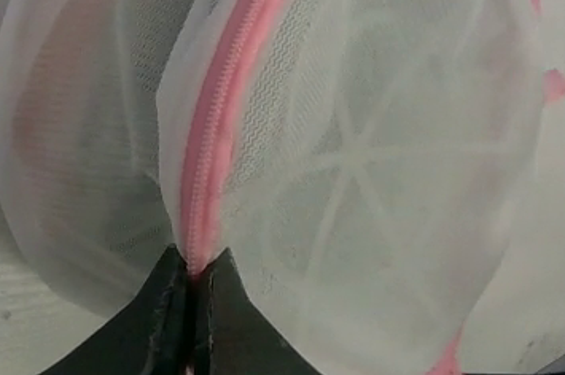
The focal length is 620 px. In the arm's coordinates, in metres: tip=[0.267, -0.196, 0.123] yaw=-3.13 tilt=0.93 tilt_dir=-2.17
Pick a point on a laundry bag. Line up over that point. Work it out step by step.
Laundry bag: at (347, 142)
Spot straight below the gripper: (143, 224)
Error right in the picture ≈ 0.052 m
Error up in the picture ≈ 0.022 m
Picture right, in the arm's axes = (cos(yaw), sin(yaw)) = (cos(-3.13), sin(-3.13)) = (-1.000, -0.012)
Picture up, in the arm's axes = (-sin(yaw), cos(yaw)) = (0.012, -1.000)
Move = error right × picture right + error up × picture up = 0.052 × (-1.000, -0.012) + 0.022 × (0.012, -1.000) = (-0.052, -0.023) m
Goal = tip + move = (0.267, -0.196) + (-0.052, -0.023) = (0.215, -0.219) m
Length of the move = √((-0.052)² + (-0.023)²) = 0.057 m
Already lined up (within 0.02 m)? 0.057 ≥ 0.02, so no
